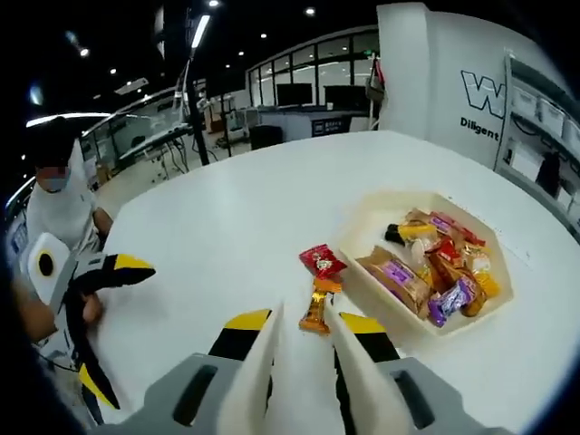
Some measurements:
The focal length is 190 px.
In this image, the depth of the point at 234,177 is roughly 39 cm.
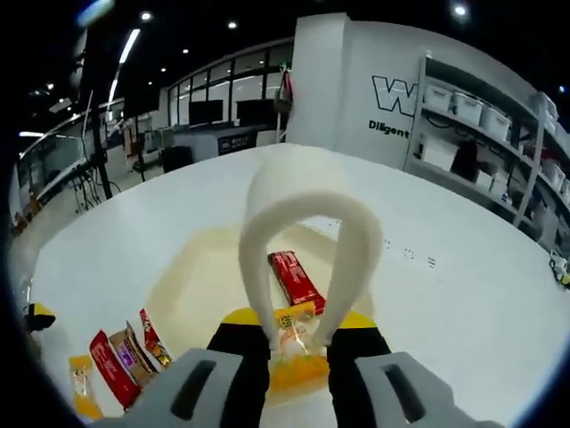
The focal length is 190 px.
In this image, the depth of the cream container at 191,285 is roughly 17 cm.
